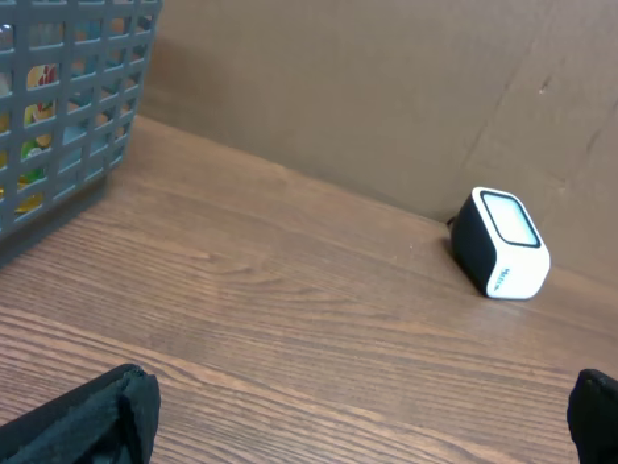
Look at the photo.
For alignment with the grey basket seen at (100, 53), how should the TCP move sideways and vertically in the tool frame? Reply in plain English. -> About 17cm to the left and 6cm up.
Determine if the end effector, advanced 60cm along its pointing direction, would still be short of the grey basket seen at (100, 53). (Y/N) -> N
